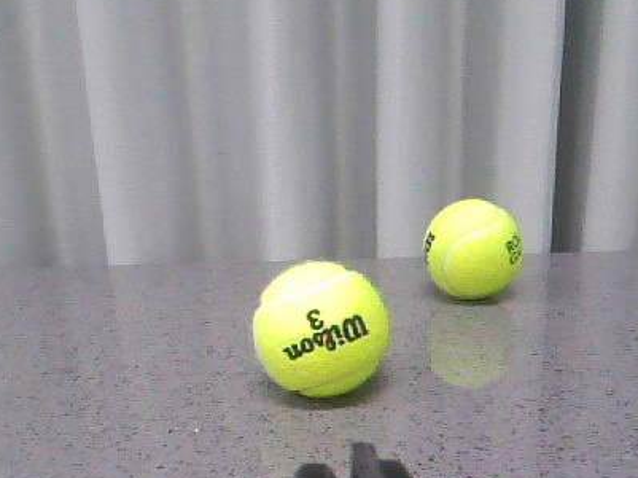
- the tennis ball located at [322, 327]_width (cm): 6.6
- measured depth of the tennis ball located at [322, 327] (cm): 36.4
